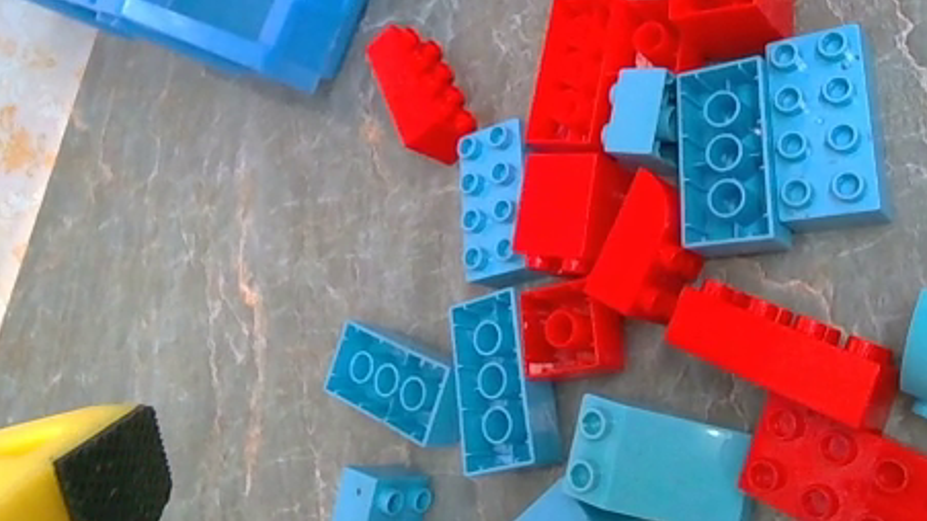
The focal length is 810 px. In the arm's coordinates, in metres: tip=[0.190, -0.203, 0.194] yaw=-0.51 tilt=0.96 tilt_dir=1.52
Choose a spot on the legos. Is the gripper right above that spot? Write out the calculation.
Legos: pixel (688, 175)
Where the gripper would land: (880, 450)
Error right in the picture ≈ -0.049 m
Error up in the picture ≈ 0.090 m
Picture right, in the arm's axes = (cos(yaw), sin(yaw)) = (cos(-0.51), sin(-0.51)) = (0.873, -0.488)
Picture up, in the arm's axes = (-sin(yaw), cos(yaw)) = (0.488, 0.873)
Move = error right × picture right + error up × picture up = -0.049 × (0.873, -0.488) + 0.090 × (0.488, 0.873) = (0.001, 0.102) m
Target = tip + move = (0.190, -0.203) + (0.001, 0.102) = (0.191, -0.101) m
Length of the move = √(0.001² + 0.102²) = 0.102 m
Lined up (within 0.02 m)? 0.102 ≥ 0.02, so no
